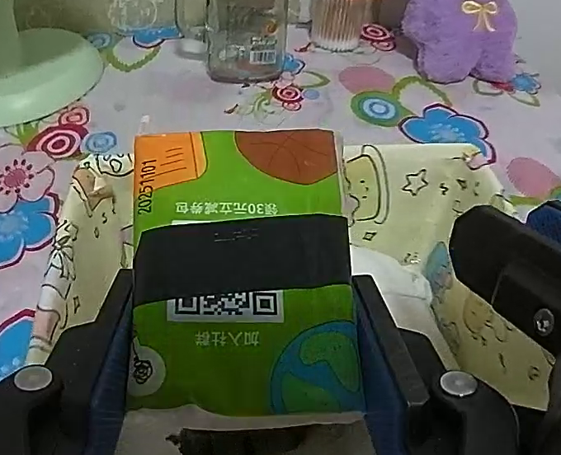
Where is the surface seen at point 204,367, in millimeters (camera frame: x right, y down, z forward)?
(-14, 28, 96)

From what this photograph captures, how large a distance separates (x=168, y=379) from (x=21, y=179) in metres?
0.311

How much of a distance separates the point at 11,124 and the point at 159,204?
35.7cm

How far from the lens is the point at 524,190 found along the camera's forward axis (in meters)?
0.372

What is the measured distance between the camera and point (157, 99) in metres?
0.433

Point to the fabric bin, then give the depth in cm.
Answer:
(477, 339), 23.1 cm

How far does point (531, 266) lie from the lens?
0.094 metres

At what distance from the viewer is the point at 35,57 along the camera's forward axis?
0.438 metres

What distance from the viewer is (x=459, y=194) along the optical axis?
0.247 meters

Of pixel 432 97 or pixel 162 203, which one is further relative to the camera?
pixel 432 97

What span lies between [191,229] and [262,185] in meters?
0.020

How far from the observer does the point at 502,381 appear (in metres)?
0.209

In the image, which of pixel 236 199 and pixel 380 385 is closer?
pixel 380 385

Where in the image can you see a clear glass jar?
(245, 14)

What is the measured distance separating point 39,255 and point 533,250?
0.289m

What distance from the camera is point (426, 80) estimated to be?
1.589 feet

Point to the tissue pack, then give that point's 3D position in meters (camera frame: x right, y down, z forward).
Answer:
(243, 278), at (-0.007, 0.011, 0.104)

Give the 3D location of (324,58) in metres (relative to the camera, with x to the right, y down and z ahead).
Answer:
(0.047, -0.173, 0.502)

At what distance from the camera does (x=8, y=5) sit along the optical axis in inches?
15.00

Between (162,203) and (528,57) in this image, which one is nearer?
(162,203)
